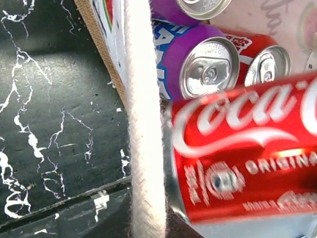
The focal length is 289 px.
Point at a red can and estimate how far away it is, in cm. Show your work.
Position in the image: (274, 148)
Endpoints: (277, 80), (297, 212)
Span in pixels = √((297 − 277)² + (212 − 80)²) = 134 px
True span ≈ 5.5 cm
Distance = focal length × true span / span in pixels = 289 × 5.5 / 134 = 11.9 cm
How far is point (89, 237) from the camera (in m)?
0.083
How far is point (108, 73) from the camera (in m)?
0.296
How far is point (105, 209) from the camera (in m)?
0.394
